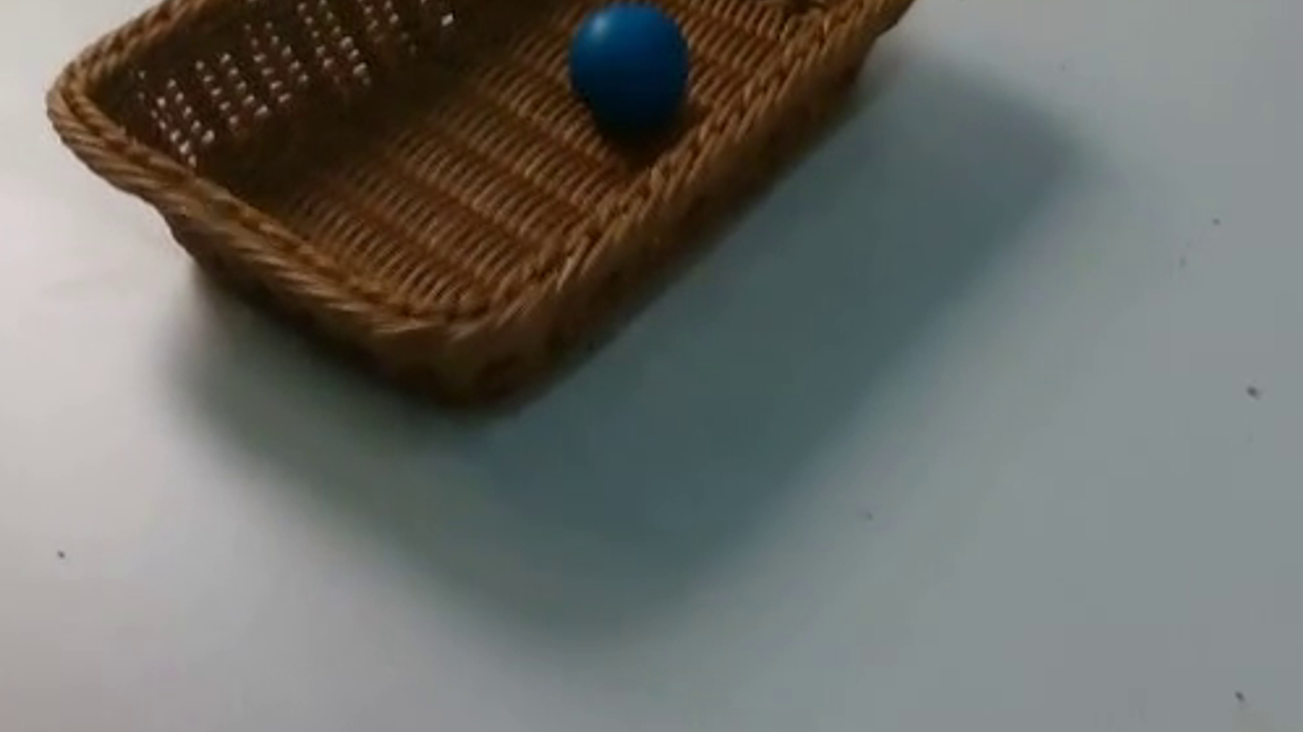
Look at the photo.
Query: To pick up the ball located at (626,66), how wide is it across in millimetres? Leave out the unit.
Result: 45
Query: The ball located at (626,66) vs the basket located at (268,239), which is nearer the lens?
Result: basket
